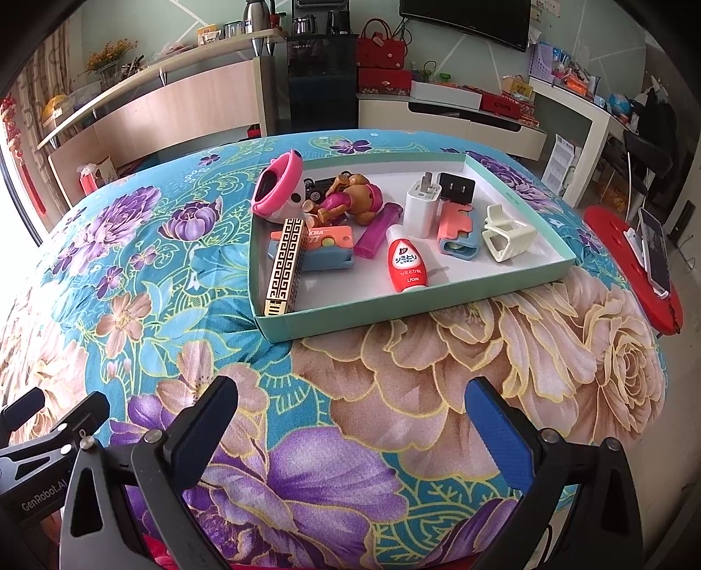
The estimated distance from the gold-and-black patterned bar at pixel (285, 268) to the spot at (448, 176) is 189mm.
The estimated distance from the red-and-white bottle at pixel (406, 260) to the white clip at pixel (508, 239) is 99mm.
The estimated distance from the toy dog at pixel (351, 200) to the mint-green tray at pixel (394, 314) is 114mm.
